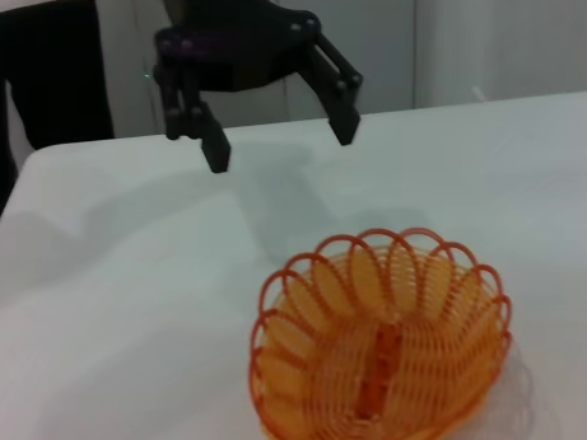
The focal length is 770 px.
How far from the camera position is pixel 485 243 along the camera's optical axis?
56.9cm

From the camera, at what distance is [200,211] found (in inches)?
24.73

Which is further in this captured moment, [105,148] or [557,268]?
[105,148]

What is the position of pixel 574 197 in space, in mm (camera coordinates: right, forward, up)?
(230, 623, 18)

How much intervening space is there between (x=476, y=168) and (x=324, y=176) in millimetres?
135

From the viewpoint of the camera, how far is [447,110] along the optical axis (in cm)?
79.5

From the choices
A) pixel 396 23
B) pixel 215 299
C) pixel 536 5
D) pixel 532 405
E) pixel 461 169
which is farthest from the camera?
pixel 396 23

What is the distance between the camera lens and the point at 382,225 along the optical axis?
23.48 inches

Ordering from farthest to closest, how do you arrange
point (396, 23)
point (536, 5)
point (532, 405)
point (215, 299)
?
1. point (396, 23)
2. point (536, 5)
3. point (215, 299)
4. point (532, 405)

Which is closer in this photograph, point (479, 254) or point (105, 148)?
point (479, 254)

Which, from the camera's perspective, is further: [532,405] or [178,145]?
[178,145]

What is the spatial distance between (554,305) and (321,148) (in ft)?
0.966

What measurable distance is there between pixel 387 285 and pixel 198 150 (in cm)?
31.2

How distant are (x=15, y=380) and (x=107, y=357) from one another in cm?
5.2

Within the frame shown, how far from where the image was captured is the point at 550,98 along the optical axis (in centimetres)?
81.4

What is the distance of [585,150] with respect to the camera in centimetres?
69.9

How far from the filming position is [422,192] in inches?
25.26

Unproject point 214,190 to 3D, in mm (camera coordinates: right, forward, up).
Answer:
(-67, 661, 25)

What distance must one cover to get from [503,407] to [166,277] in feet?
0.817

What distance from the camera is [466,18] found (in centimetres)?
134.0

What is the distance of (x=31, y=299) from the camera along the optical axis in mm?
532

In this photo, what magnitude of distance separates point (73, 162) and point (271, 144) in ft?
0.597

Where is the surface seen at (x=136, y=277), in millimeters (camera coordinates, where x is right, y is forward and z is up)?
(-110, 549, -41)
